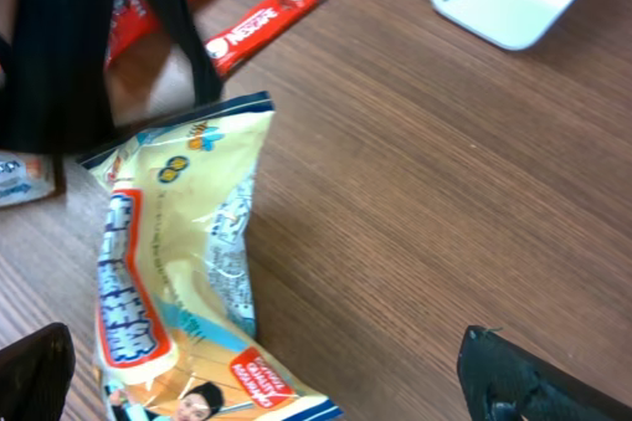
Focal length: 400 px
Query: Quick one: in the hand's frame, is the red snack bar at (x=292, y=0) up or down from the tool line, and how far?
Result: up 8.1 cm
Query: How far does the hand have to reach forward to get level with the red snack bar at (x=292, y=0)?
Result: ~29.5 cm
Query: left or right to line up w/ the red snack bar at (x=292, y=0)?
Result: right
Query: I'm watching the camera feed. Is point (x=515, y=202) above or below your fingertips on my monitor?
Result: above
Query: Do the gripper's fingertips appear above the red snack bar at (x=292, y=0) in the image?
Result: no
